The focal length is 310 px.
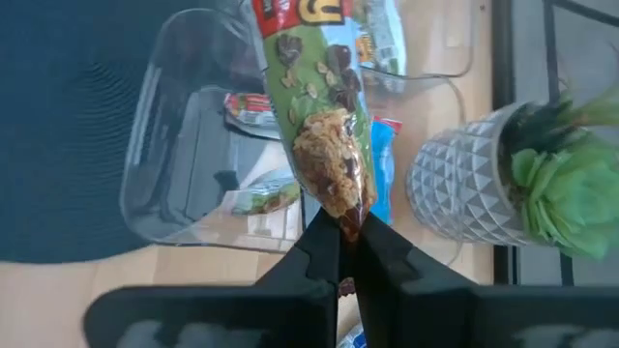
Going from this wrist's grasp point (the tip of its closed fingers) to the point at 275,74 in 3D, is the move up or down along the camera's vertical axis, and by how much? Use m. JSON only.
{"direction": "up", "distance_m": 0.049}

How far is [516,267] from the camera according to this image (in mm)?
367

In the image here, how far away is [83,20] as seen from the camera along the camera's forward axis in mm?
301

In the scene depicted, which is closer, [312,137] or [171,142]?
[312,137]

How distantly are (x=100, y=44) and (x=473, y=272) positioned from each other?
47.4 centimetres

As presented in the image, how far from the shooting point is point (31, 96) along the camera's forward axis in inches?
10.96

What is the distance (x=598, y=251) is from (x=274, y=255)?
0.264m

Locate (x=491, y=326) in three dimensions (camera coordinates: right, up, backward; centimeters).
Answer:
(2.0, -1.7, -3.4)

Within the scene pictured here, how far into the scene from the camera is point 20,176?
265mm

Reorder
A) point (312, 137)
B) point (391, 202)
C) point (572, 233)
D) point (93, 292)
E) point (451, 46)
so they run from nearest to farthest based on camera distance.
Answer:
1. point (312, 137)
2. point (572, 233)
3. point (93, 292)
4. point (391, 202)
5. point (451, 46)

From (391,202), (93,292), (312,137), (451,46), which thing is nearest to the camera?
(312,137)

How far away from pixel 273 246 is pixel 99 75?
23.5 cm

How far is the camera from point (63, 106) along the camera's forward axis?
0.284 meters

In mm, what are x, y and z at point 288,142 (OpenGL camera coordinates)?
(-6, 9, -97)

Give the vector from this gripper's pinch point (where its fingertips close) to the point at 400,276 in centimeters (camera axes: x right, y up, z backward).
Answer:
(0.8, -0.2, 4.8)

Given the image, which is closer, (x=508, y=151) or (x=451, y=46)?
(x=508, y=151)

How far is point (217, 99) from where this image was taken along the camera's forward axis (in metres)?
0.323

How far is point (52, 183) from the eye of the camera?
271 mm

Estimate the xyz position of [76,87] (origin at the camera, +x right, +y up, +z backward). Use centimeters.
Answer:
(-21.7, 8.0, -29.0)

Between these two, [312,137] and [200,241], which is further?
[200,241]

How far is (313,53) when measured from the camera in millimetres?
93

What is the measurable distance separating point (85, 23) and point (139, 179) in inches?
6.41

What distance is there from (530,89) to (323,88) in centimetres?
48.4

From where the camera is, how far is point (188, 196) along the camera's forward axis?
0.299 meters

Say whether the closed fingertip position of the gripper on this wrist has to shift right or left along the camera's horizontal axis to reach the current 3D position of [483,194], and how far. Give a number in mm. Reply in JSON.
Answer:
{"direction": "right", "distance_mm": 140}

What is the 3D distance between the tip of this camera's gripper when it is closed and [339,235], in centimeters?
2.5

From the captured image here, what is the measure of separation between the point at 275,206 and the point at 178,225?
92 millimetres
